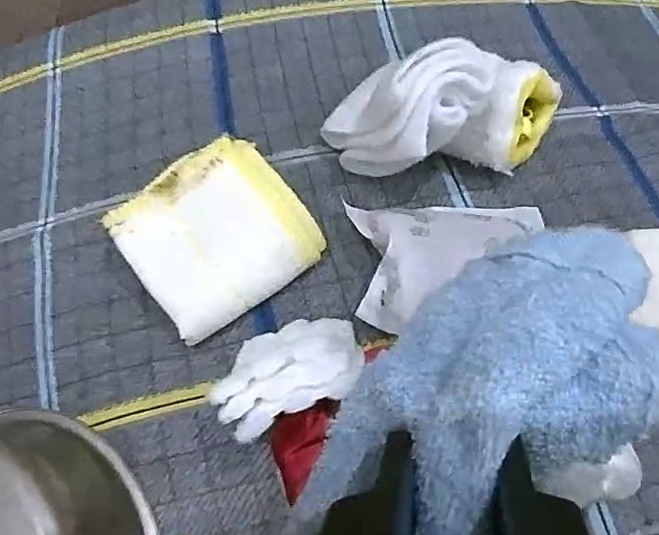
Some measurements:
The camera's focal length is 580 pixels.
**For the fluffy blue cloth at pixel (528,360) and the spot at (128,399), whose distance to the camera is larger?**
I think the spot at (128,399).

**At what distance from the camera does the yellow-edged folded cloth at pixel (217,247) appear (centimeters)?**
Close to 23.6 cm.

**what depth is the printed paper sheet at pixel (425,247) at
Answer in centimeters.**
22.6 cm, roughly.

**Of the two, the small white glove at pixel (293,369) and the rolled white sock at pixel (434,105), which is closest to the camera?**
Looks like the small white glove.

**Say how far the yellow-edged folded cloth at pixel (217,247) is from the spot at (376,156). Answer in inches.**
Estimated: 3.1 in.

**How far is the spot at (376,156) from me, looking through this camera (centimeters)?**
I'd say 25.4 cm.

